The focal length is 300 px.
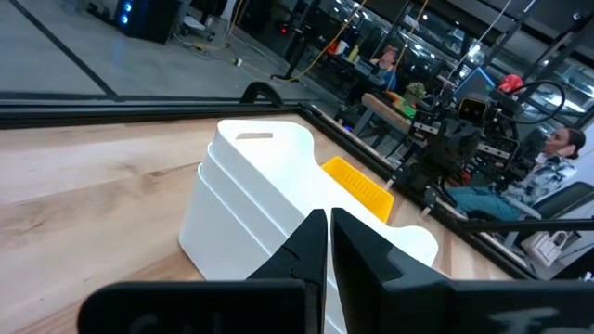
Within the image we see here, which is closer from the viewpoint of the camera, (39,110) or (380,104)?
(39,110)

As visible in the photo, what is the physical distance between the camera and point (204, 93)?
112.81 inches

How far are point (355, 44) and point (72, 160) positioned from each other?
3.85 metres

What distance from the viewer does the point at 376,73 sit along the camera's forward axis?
3635 mm

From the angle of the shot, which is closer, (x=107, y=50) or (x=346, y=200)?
(x=346, y=200)

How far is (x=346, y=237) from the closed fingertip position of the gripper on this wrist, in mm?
29

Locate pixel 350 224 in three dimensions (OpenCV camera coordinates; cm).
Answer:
(1.5, 1.6, 8.9)

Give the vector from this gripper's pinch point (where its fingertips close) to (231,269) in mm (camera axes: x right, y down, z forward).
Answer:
(-66, 63, 138)

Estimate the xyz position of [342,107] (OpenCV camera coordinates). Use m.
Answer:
(0.610, -0.915, 4.342)

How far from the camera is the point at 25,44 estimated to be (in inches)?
78.52

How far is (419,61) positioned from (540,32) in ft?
5.31

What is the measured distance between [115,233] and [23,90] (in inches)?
78.93

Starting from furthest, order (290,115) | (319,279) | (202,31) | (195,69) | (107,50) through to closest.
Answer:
1. (202,31)
2. (195,69)
3. (107,50)
4. (290,115)
5. (319,279)

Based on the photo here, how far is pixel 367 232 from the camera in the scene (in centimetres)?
8.3

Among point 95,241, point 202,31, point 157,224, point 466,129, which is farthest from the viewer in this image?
point 202,31

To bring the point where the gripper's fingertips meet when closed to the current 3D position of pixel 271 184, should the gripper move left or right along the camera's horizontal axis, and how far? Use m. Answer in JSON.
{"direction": "left", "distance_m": 0.030}

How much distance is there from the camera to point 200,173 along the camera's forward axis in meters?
0.24

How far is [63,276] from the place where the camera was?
216 mm

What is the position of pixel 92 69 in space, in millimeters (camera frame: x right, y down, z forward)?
(-1520, -743, 2179)

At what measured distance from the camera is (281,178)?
329mm

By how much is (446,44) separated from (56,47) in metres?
3.69

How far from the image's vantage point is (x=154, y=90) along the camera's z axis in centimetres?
240.6

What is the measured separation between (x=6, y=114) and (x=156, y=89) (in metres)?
2.40

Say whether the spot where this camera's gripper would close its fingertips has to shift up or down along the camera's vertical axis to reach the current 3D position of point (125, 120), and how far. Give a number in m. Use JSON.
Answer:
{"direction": "up", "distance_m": 0.086}

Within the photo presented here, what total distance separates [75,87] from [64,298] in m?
2.21

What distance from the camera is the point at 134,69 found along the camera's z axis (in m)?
2.52

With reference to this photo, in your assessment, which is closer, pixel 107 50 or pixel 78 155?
pixel 78 155
